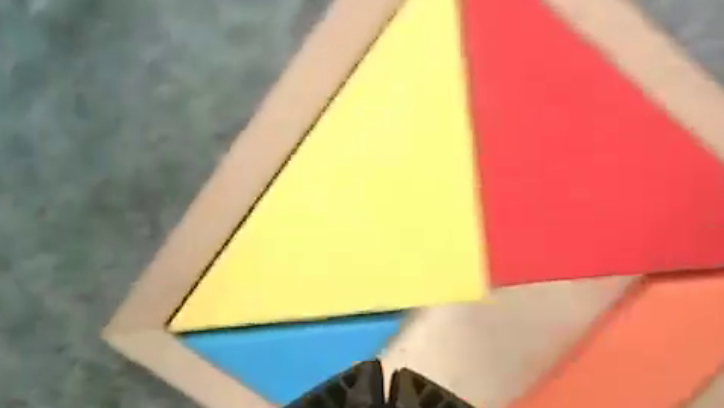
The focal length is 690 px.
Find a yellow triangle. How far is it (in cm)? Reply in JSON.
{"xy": [368, 222], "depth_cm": 14.9}
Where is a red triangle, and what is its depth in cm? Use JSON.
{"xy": [597, 185], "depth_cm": 14.8}
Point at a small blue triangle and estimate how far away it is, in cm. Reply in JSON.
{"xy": [280, 360], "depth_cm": 15.9}
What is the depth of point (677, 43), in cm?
14.4
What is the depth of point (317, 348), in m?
0.158
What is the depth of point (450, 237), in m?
0.151
